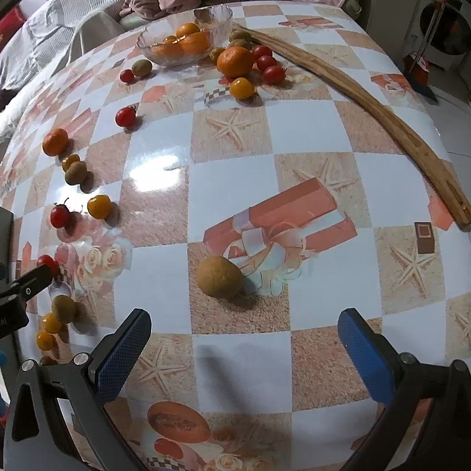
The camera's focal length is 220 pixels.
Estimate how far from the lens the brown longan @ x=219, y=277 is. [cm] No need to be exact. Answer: approx. 12cm
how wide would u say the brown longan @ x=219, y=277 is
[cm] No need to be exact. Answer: approx. 3cm
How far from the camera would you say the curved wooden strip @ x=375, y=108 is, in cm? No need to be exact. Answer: approx. 14cm
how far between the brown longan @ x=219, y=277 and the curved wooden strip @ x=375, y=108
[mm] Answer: approx. 194mm
